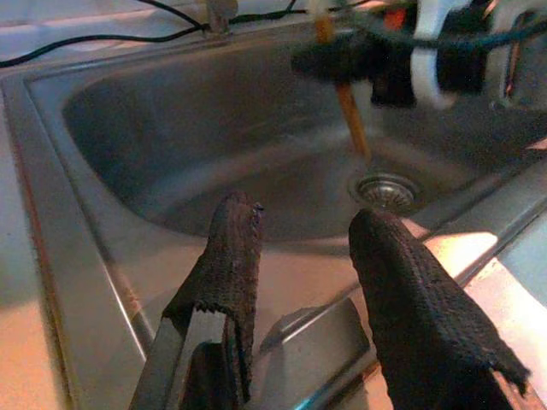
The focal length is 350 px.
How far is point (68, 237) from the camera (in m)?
0.14
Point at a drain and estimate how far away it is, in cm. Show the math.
Location: (388, 191)
Edge pixels: (351, 181), (416, 200)
Size in pixels = √((416 - 351)² + (200 - 181)²) = 68 px
Real size ≈ 9.5 cm
Depth = focal length · real size / size in pixels = 350 · 9.5 / 68 = 48.9 cm
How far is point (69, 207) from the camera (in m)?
0.16
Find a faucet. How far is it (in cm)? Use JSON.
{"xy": [219, 27], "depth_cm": 44.6}
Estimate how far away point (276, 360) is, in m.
0.09
